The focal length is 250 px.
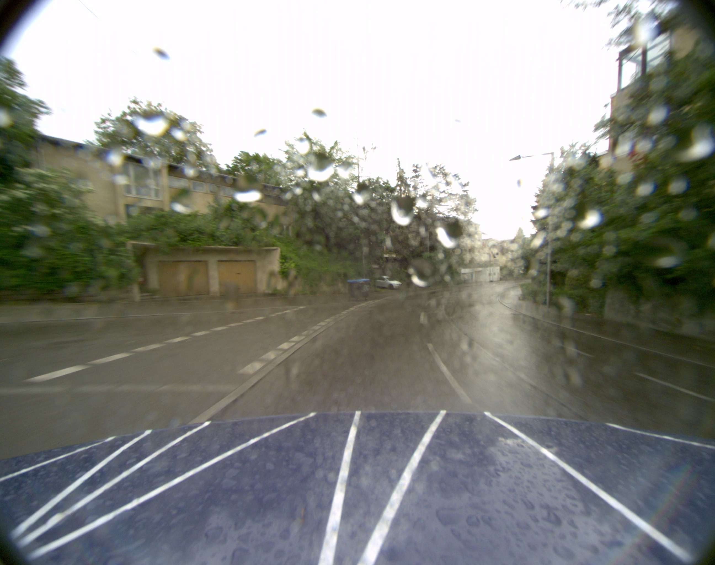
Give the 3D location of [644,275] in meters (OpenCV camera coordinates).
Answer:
(8.02, -0.27, 7.05)

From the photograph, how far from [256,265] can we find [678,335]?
19.0 meters

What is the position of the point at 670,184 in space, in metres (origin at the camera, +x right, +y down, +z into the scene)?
(7.27, -2.33, 5.85)

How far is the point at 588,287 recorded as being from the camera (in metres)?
10.9

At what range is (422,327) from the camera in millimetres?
8431

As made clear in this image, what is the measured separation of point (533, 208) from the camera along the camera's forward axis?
17.2 m

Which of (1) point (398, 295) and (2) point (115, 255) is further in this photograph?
(1) point (398, 295)

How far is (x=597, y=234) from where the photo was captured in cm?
786

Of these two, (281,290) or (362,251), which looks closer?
(281,290)

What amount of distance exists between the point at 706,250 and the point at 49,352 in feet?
44.1

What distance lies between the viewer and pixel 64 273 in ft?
31.4

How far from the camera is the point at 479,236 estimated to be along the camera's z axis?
63.6 meters

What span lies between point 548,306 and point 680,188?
268 inches

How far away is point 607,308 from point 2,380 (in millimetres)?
15481

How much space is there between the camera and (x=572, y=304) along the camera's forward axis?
37.9 ft

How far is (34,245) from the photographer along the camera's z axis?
9559 mm

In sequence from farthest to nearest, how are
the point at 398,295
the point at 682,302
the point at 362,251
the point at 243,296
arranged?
the point at 362,251 → the point at 398,295 → the point at 243,296 → the point at 682,302

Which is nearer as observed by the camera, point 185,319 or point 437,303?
point 185,319

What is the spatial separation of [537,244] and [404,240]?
2030 centimetres

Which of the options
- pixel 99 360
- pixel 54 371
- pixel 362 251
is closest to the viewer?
pixel 54 371

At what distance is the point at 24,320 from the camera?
7.58 m

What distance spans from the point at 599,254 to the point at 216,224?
722 inches

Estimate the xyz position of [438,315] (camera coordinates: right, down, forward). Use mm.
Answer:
(3387, 1296, 10706)
